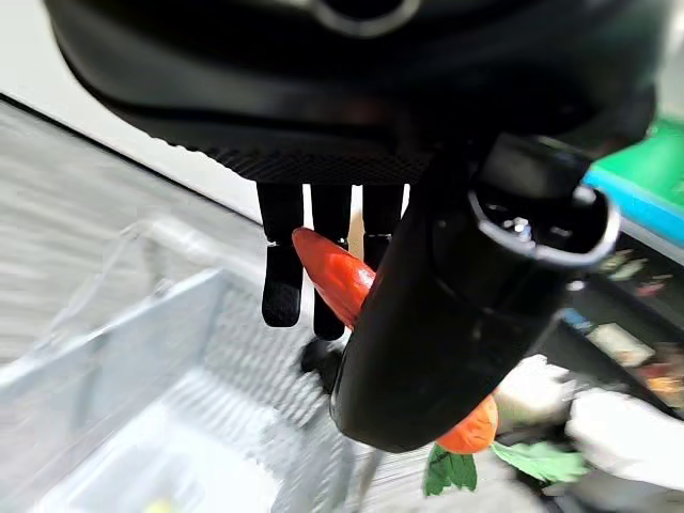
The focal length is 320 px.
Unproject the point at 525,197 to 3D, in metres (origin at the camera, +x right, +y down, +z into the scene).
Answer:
(0.031, -0.013, 0.060)

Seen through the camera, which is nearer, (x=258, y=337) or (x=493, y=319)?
(x=493, y=319)

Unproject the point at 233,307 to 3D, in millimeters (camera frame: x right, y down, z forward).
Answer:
(-191, 57, 492)

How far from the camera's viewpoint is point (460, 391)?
0.069 metres

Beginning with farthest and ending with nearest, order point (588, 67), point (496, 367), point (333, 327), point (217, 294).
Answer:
1. point (217, 294)
2. point (333, 327)
3. point (496, 367)
4. point (588, 67)

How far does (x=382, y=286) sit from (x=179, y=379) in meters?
0.542

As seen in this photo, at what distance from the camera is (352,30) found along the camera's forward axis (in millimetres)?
41

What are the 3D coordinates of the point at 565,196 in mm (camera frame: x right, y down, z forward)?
(39, -14, 61)

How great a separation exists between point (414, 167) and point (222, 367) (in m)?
0.545

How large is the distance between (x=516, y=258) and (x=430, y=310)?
18 mm

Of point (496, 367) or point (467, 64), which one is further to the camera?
point (496, 367)

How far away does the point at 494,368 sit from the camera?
0.064 m

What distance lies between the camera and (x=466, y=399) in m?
0.071

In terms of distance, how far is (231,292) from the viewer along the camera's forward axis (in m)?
0.482

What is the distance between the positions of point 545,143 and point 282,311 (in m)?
0.118

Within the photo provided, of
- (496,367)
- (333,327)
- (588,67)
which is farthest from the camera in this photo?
(333,327)

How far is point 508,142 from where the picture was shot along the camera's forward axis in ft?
0.178

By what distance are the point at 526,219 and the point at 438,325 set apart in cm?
2.6

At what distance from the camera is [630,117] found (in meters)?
0.050

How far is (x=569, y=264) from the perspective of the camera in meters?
0.051

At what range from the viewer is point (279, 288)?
0.477 ft

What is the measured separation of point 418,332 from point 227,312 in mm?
487

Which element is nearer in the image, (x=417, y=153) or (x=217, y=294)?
(x=417, y=153)
